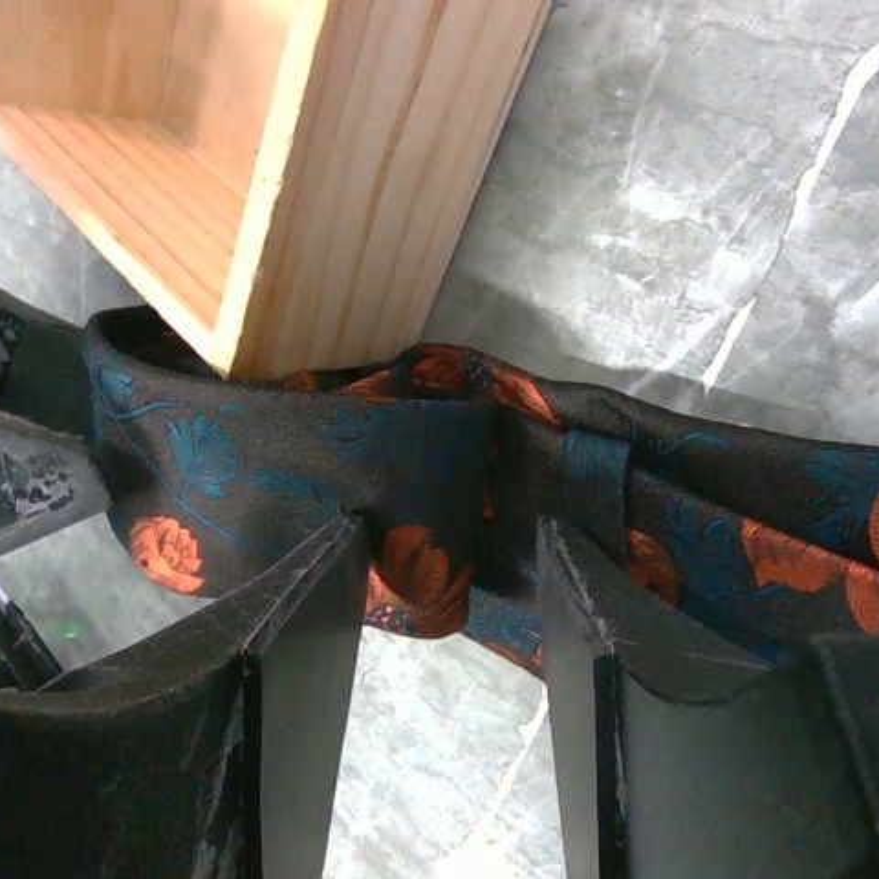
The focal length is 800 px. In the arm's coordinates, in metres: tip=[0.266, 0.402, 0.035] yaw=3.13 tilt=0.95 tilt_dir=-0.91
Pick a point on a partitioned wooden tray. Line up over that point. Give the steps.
Partitioned wooden tray: pixel (288, 163)
Going straight down, the gripper lands at: (452, 535)
Offset right in the image ≈ -0.008 m
Offset up in the image ≈ 0.065 m
Image right, in the arm's axes = (cos(yaw), sin(yaw)) = (cos(3.13), sin(3.13)) = (-1.000, 0.012)
Image up, in the arm's axes = (-sin(yaw), cos(yaw)) = (-0.012, -1.000)
Move = offset right · image right + offset up · image up = -0.008 · (-1.000, 0.012) + 0.065 · (-0.012, -1.000) = (0.007, -0.065) m
New position = tip + move = (0.266, 0.402) + (0.007, -0.065) = (0.273, 0.337) m
Length of the move = √(0.007² + (-0.065)²) = 0.065 m
Already lined up (within 0.02 m)? 0.065 ≥ 0.02, so no
